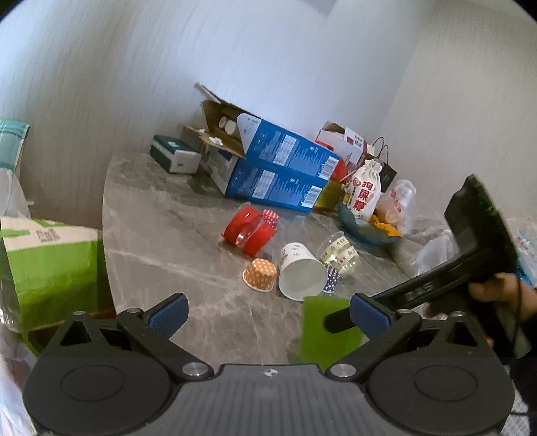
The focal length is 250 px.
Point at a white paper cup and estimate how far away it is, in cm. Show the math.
Pixel: (302, 276)
Opposite edges: (279, 270), (327, 274)
Apparent size = √((327 − 279)² + (274 − 270)²) = 48 px
True size ≈ 6.9 cm
Distance = focal length × true size / apparent size = 250 × 6.9 / 48 = 35.9 cm
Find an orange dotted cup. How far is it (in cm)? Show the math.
Pixel: (260, 274)
Opposite edges: (253, 288), (267, 260)
Apparent size = √((267 − 253)² + (288 − 260)²) = 31 px
True size ≈ 4.5 cm
Distance = focal length × true size / apparent size = 250 × 4.5 / 31 = 36.3 cm
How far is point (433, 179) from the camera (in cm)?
94.0
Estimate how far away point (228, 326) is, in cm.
26.9
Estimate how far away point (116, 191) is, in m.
0.40
